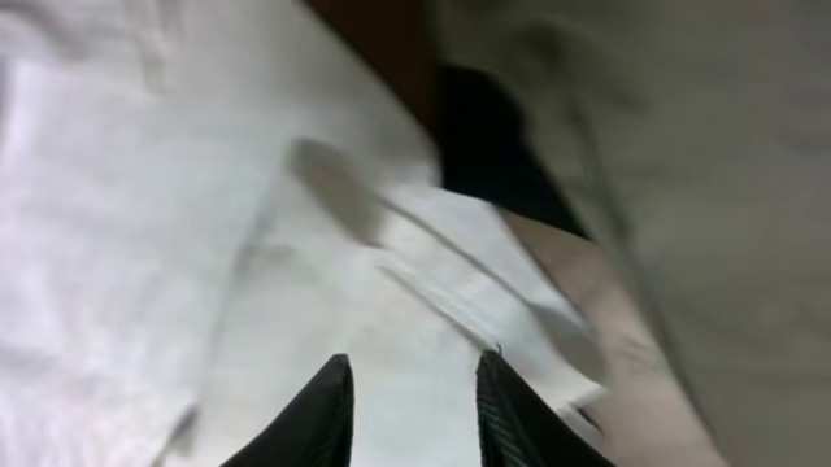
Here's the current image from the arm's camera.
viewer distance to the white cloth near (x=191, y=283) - 177 millimeters
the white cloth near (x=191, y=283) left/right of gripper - left
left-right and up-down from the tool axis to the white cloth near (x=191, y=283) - left 94 millimeters, down 22 millimeters
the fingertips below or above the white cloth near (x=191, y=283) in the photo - below
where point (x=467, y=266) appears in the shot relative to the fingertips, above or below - above
